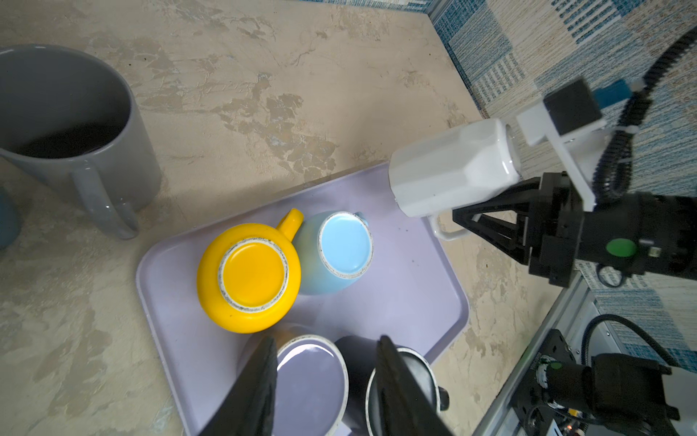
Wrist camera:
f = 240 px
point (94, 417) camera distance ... 19.8 centimeters.
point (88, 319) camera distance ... 21.3 centimeters.
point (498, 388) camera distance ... 38.5 centimeters.
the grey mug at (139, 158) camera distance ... 19.6 centimeters.
